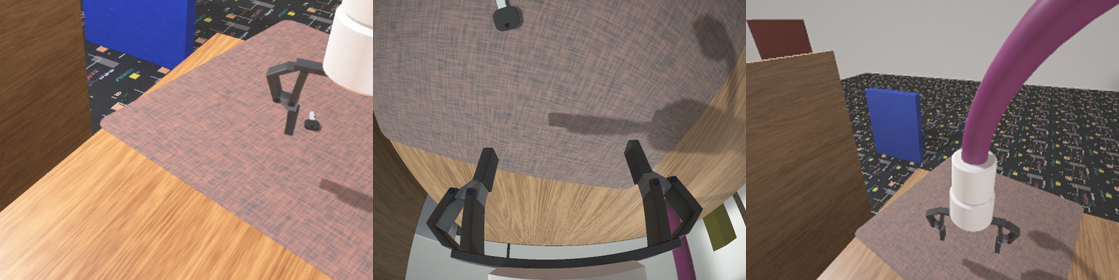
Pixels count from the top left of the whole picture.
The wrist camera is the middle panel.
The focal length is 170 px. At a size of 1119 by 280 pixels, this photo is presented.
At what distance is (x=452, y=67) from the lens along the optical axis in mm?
124

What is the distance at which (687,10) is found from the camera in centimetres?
8.9

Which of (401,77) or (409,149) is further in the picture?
(409,149)

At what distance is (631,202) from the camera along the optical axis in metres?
0.324

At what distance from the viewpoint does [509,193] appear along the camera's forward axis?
27.4cm

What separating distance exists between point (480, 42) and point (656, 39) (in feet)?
0.482

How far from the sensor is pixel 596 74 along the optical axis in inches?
5.48

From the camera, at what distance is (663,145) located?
0.679 feet

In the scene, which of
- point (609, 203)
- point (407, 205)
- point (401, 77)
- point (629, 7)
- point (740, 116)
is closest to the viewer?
point (629, 7)

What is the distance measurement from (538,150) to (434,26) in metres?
0.172

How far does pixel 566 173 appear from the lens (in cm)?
23.6

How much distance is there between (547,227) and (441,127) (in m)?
0.353

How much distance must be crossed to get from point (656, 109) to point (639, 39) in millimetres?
81

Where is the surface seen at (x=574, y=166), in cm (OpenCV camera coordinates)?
(2.0, 3.4, 22.5)

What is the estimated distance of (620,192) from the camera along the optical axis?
28.7 centimetres

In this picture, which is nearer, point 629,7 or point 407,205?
point 629,7

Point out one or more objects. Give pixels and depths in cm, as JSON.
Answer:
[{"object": "key", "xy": [505, 16], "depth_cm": 9.9}]

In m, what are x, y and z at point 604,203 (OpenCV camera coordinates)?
(0.089, 0.125, 0.315)
